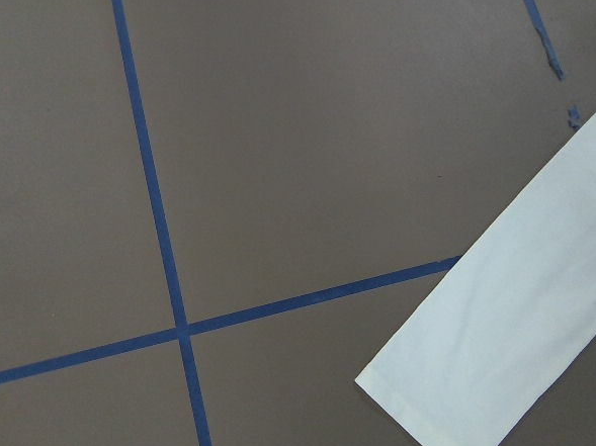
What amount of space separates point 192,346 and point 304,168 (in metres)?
0.187

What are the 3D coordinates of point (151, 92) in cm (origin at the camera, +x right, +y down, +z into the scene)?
(-14.0, -12.5, 44.8)

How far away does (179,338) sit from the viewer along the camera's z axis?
0.405m

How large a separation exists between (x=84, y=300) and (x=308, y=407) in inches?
8.46

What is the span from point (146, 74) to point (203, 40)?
6.5 centimetres

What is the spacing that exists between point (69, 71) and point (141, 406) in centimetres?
31.8

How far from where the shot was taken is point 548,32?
47.0cm

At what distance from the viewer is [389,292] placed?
0.418m

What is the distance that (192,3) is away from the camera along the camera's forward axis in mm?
467

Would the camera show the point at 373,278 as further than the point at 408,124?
No

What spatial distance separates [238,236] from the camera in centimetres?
42.4

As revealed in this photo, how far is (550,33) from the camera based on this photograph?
470mm

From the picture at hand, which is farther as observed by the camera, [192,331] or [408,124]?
[408,124]

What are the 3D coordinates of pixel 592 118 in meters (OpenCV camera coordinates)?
(0.281, -0.100, 0.452)

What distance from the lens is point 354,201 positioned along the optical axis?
0.433 m

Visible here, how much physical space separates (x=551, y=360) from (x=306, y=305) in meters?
0.218

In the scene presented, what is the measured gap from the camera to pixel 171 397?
0.396 metres

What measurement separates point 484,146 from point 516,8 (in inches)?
5.97

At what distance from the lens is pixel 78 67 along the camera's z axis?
45.1cm

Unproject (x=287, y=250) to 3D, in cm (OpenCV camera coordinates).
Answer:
(-0.9, 2.5, 42.3)

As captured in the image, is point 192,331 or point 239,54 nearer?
point 192,331
